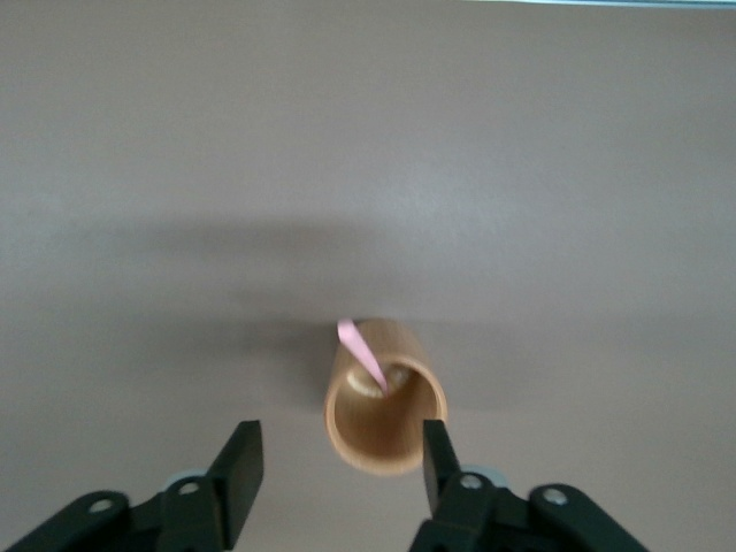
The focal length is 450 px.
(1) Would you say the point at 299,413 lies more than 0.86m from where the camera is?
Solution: no
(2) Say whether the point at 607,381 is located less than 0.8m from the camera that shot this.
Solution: yes
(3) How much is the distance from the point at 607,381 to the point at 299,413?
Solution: 0.292m
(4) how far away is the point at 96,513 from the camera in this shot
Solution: 0.101m
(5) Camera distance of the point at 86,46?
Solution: 0.377m
